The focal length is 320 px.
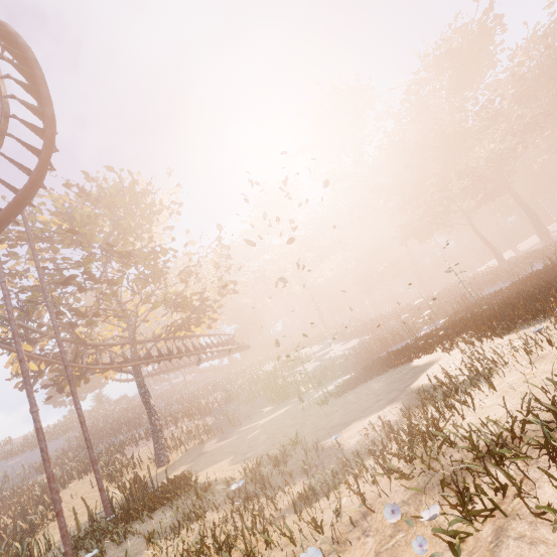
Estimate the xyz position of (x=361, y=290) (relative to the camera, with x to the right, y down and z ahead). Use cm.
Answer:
(1477, 221, 5734)

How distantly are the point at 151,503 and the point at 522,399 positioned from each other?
30.5 feet

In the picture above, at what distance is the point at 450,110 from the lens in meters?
50.4

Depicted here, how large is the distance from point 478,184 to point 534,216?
39.4 feet

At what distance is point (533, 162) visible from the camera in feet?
195

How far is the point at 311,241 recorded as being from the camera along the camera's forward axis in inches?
1838

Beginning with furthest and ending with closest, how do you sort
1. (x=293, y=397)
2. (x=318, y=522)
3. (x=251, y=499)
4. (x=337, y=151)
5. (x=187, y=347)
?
(x=337, y=151)
(x=187, y=347)
(x=293, y=397)
(x=251, y=499)
(x=318, y=522)

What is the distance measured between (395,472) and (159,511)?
287 inches

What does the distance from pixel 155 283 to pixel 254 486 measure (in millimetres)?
15929

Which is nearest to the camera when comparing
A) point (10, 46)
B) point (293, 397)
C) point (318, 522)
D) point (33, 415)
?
point (318, 522)

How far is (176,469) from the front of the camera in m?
17.2

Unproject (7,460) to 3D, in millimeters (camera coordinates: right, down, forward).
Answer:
(-37004, 24968, 44048)

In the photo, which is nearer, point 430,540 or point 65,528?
point 430,540

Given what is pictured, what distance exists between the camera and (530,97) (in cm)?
4366

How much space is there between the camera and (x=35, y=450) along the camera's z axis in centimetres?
4485

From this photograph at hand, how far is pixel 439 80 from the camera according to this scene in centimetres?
4926

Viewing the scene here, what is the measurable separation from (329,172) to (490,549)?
174 feet

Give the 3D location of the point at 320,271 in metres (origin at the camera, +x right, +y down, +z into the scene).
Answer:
(7.63, -1.20, 57.75)

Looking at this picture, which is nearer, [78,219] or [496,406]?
[496,406]

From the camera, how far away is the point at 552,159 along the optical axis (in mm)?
64411

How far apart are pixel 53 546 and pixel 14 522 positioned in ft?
24.3

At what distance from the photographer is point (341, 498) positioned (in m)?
4.66

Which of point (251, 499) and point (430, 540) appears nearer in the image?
point (430, 540)
